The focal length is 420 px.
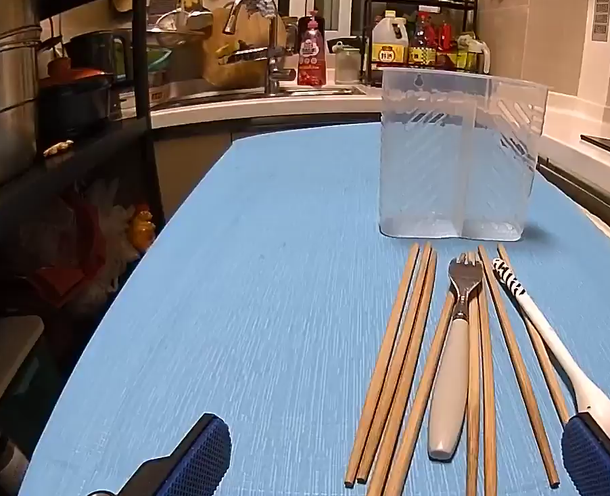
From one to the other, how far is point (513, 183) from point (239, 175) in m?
0.378

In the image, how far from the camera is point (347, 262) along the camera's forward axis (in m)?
0.341

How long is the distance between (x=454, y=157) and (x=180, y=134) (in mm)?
843

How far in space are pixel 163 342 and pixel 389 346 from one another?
147 millimetres

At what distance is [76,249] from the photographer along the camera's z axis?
75.6 centimetres

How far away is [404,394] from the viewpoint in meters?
0.200

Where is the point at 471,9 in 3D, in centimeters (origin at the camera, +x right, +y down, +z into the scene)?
(55.7, -91.6, 128.7)

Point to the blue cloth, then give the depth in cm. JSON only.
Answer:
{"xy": [262, 298], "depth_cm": 30.0}

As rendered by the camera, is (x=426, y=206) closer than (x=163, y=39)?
Yes

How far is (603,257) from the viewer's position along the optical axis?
0.327 metres

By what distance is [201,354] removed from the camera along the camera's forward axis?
0.248 metres

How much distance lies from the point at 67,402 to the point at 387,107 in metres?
0.326

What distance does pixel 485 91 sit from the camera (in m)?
0.310

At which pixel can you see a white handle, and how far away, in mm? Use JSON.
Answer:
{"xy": [455, 359], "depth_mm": 210}

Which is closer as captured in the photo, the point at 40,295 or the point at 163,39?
the point at 40,295

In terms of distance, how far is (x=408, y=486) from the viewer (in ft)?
0.508

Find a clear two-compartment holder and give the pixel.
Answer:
[458,156]

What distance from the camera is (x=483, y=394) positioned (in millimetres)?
193

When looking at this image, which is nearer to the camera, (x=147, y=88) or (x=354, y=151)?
(x=354, y=151)

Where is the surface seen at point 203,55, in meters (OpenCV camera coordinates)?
(-0.402, -0.707, 1.399)
